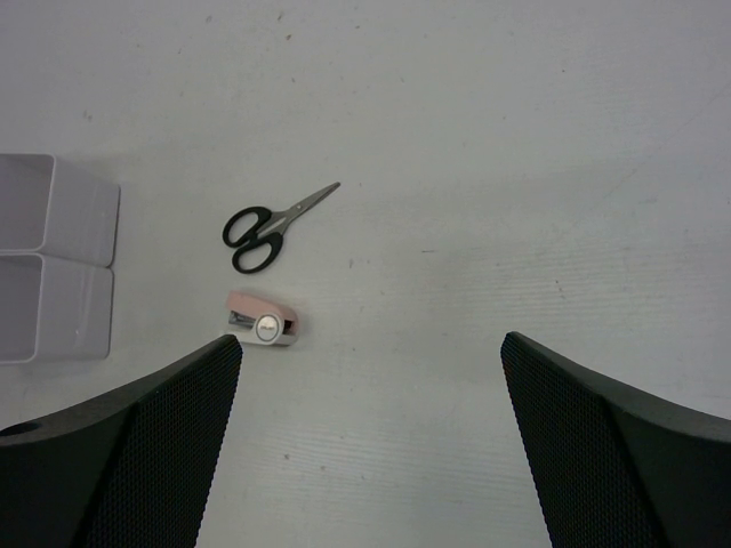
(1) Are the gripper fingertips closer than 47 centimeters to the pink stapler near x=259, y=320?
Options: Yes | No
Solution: Yes
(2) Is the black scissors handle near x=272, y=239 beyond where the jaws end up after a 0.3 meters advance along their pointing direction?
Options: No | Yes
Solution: No
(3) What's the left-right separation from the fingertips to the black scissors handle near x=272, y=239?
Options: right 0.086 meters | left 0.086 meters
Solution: left 0.086 meters
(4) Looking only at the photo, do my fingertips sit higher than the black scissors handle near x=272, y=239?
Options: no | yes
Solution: no
